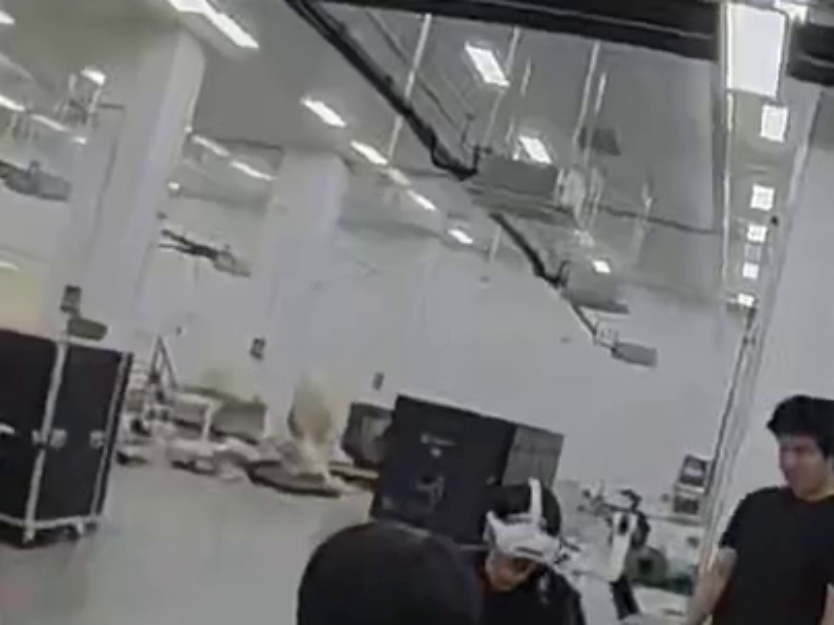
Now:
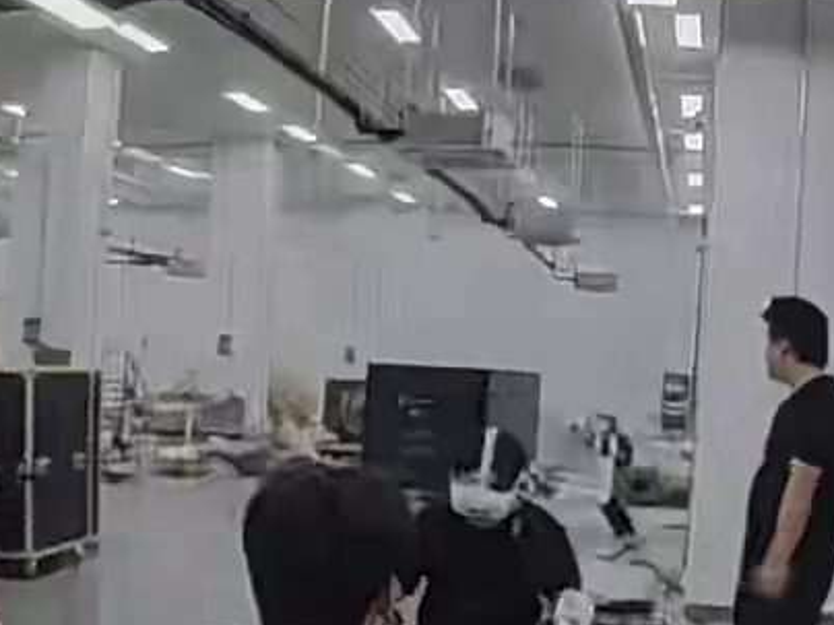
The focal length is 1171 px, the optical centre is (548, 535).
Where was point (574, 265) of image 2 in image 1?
[616, 333]
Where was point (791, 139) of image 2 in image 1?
out of view
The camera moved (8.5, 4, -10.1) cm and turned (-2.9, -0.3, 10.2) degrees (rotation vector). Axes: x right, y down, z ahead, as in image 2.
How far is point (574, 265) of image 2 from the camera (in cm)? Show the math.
In image 1: (616, 333)
Lens distortion: small
With the camera's turn undone = (616, 333) rotated by (2.9, 0.3, -10.2) degrees = (580, 262)
Shift in x = 580 - 574 = 6 px, too small to triangulate
Depth by eye ≈ 787.1 cm
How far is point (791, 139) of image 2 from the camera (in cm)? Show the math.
In image 1: out of view, so can't triangulate
Depth by eye ≈ 632.4 cm
